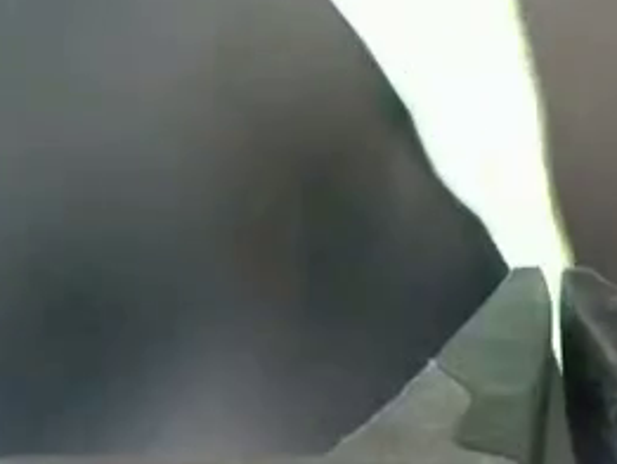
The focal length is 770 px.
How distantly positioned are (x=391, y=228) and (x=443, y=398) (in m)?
0.055

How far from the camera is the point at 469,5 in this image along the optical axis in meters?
0.114

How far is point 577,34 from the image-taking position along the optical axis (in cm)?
11.6

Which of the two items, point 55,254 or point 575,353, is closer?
point 575,353

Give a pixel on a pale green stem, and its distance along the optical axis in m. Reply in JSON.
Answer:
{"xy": [433, 15], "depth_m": 0.114}

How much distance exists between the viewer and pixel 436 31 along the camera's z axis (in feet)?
0.376

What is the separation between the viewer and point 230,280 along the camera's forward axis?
12.0cm

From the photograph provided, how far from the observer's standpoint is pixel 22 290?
0.120 metres

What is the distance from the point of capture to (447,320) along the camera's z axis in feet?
0.398

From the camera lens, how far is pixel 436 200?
119 millimetres

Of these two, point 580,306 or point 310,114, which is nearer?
point 580,306

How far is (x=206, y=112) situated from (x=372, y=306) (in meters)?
0.038

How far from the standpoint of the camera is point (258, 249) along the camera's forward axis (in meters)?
0.120

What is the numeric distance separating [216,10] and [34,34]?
25mm

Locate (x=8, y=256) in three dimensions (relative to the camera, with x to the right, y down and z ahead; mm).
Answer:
(-40, 3, 119)

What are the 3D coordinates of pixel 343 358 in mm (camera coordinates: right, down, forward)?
(6, 19, 122)
